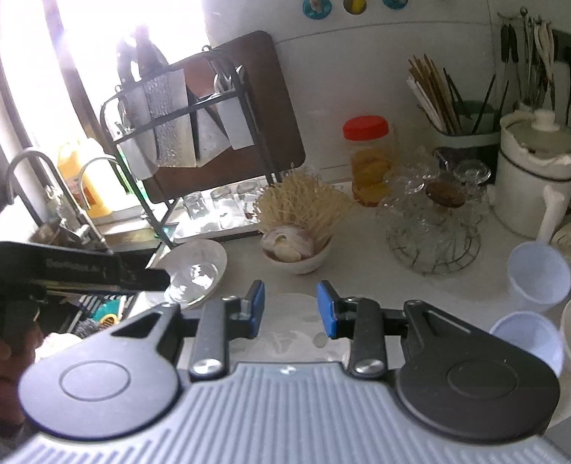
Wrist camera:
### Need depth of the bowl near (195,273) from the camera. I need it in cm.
53.7 cm.

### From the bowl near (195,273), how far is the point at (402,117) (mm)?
537 mm.

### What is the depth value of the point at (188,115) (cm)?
42.7 cm.

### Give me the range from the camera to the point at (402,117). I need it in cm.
51.1 cm.

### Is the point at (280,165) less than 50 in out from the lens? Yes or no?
Yes.

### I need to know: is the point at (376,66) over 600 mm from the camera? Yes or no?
No.

